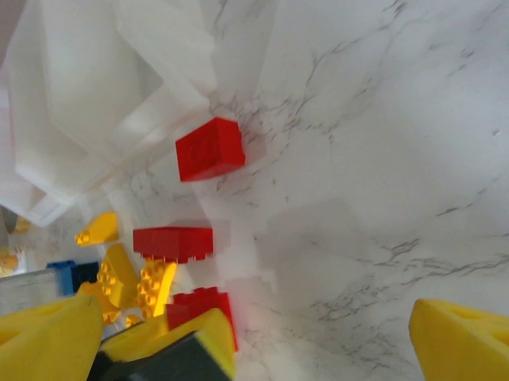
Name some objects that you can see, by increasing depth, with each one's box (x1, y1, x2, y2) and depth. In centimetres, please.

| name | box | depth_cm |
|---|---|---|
| yellow and black object | [87, 309, 235, 381] | 15.8 |
| yellow toy brick | [100, 309, 235, 379] | 17.0 |
| red toy brick | [166, 287, 238, 351] | 19.4 |
| red toy brick | [176, 117, 246, 182] | 20.5 |
| red toy brick | [133, 226, 213, 264] | 21.5 |
| yellow toy brick | [135, 260, 177, 319] | 27.1 |
| yellow toy brick | [97, 244, 139, 310] | 29.9 |
| yellow toy brick | [75, 212, 119, 247] | 33.2 |

